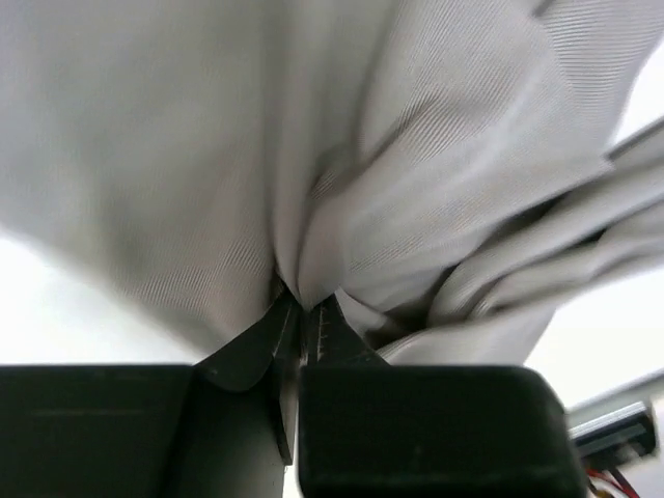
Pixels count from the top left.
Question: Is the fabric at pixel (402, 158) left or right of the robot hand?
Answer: right

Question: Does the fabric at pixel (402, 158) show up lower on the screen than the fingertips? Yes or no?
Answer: No

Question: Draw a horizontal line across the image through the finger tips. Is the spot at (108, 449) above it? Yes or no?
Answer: No

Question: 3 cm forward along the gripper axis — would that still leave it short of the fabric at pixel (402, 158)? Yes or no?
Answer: No

